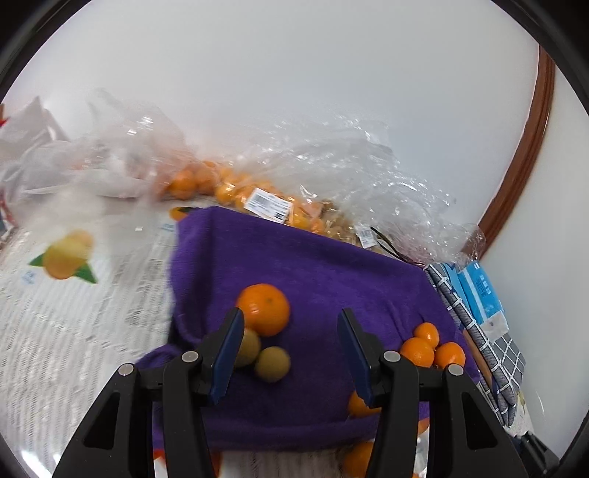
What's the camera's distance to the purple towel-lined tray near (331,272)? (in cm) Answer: 27.6 centimeters.
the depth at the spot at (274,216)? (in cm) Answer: 30.2 centimeters.
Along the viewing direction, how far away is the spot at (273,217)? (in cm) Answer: 30.2 centimeters.
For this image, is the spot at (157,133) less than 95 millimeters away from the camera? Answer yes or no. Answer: No.
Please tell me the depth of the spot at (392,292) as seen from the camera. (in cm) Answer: 28.8 centimeters.
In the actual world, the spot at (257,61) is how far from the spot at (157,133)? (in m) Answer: 0.230 meters.
